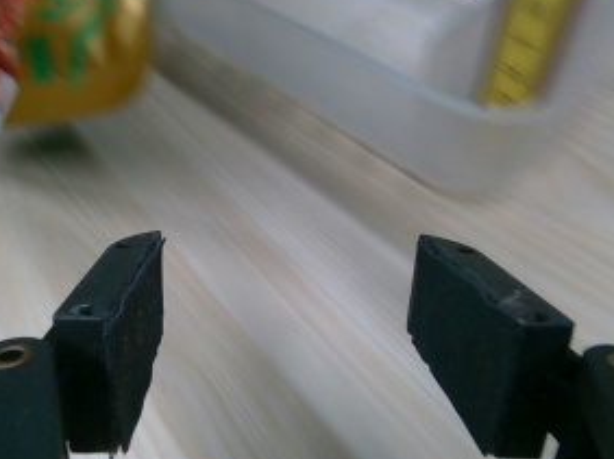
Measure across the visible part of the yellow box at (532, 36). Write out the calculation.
True size: about 1.9 cm
Edges: (498, 25), (556, 44)
Size in the image = sqrt((556 - 498)^2 + (44 - 25)^2) = 61 px
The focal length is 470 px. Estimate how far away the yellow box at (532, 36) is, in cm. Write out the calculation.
Depth = focal length * true size / size in the image = 470 * 1.9 / 61 = 14.6 cm
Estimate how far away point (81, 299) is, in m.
0.073
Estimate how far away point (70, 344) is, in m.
0.069
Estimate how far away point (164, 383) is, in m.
0.160
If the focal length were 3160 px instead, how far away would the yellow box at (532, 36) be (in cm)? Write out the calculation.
Depth = focal length * true size / size in the image = 3160 * 1.9 / 61 = 98.4 cm
